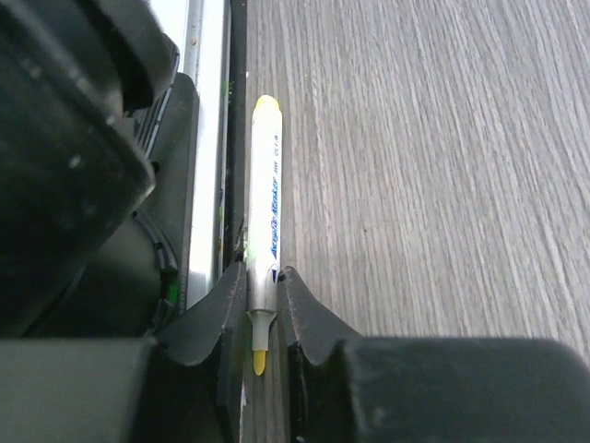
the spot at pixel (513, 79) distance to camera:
185 millimeters
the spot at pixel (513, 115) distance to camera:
178 millimeters
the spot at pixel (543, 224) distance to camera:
159 millimeters
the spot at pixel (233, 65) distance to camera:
194 millimeters
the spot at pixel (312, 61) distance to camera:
193 millimeters
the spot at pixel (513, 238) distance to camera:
158 millimeters
